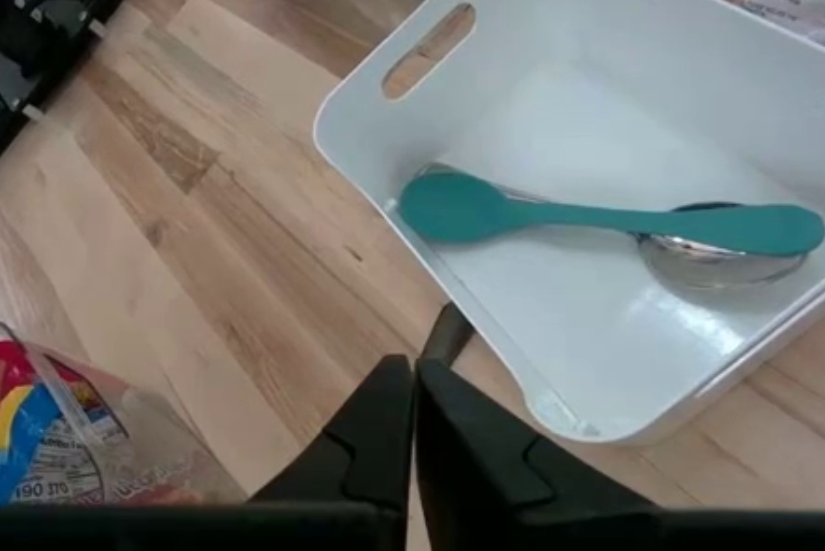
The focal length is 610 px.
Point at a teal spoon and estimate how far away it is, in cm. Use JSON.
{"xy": [454, 208], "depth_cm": 30.4}
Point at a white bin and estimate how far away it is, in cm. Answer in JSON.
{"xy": [620, 96], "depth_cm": 29.6}
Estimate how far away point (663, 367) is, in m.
0.245
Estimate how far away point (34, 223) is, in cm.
54.1
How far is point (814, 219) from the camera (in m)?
0.210
